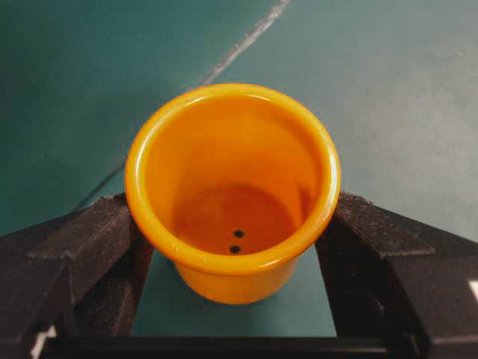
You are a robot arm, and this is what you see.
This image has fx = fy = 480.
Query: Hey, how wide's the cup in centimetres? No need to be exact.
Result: 5
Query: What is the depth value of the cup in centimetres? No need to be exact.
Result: 16
